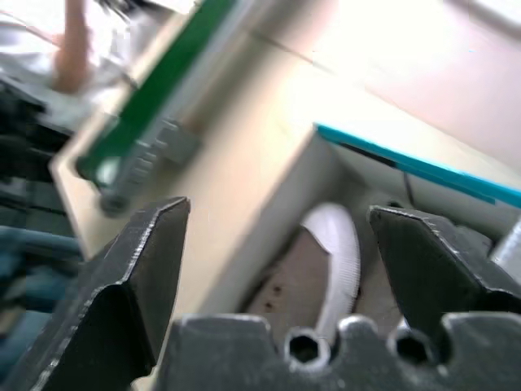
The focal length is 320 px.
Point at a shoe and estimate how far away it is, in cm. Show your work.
Pixel: (310, 288)
Opposite edges: (281, 257), (353, 301)
Apparent size = √((353 - 281)² + (301 - 257)²) = 84 px
Physical size ≈ 6.1 cm
Depth = focal length × physical size / apparent size = 320 × 6.1 / 84 = 23.2 cm
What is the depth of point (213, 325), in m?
0.053
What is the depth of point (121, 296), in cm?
5.8
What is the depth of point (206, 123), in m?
0.404
